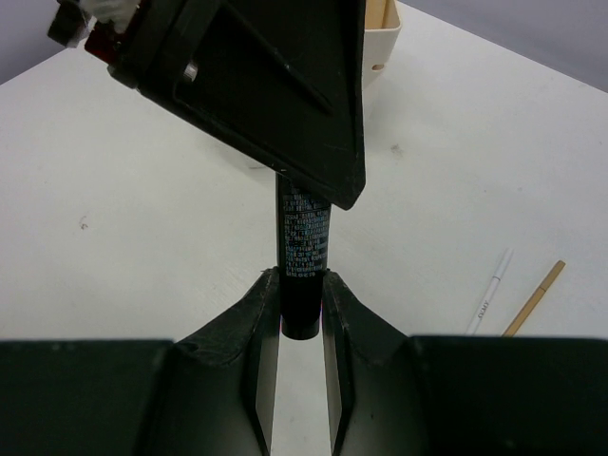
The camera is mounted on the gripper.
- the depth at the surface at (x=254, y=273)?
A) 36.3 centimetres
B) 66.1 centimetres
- A) 36.3 centimetres
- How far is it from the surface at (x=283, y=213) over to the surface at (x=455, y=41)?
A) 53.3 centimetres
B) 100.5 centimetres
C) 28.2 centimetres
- A) 53.3 centimetres
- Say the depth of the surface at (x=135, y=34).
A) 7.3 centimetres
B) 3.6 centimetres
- A) 7.3 centimetres
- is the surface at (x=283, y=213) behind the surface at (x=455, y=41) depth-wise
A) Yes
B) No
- B) No
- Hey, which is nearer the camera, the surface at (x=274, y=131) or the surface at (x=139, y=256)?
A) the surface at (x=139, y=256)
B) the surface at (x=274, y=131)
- B) the surface at (x=274, y=131)
